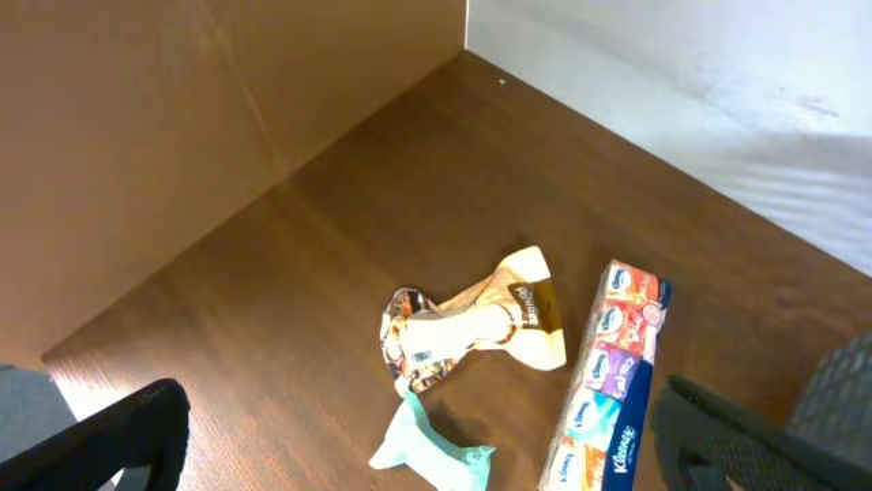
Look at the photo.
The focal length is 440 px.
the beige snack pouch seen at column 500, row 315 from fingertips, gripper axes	right by 7.4cm, then down by 22.8cm, then forward by 35.9cm
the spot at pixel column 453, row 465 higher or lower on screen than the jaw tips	lower
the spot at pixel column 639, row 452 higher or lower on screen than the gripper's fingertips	lower
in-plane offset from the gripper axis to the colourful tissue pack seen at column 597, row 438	right by 15.8cm, then down by 28.7cm
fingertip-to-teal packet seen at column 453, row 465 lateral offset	right by 1.6cm
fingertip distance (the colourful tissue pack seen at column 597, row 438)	40.3cm
